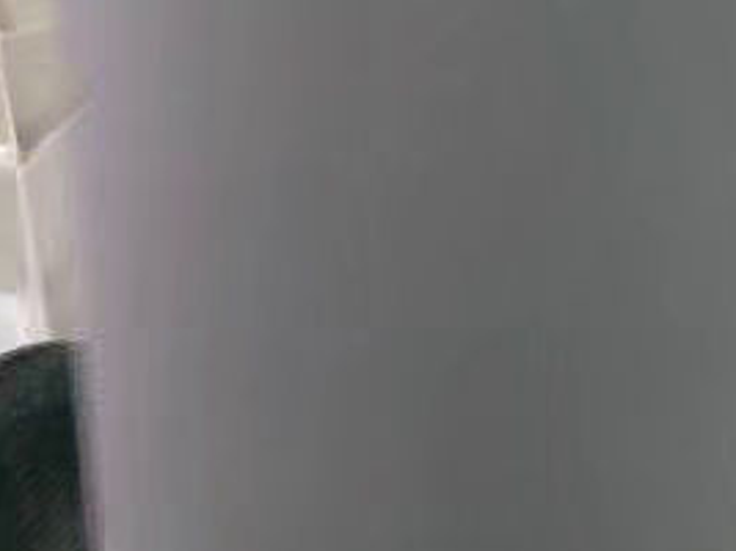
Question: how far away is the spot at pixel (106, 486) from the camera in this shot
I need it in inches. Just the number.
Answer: 2.8

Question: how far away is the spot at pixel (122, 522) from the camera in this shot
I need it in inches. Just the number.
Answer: 2.8

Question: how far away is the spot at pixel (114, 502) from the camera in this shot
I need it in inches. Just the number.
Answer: 2.8

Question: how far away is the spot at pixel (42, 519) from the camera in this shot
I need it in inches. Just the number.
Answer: 2.9

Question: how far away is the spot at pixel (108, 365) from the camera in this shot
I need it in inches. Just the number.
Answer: 2.6

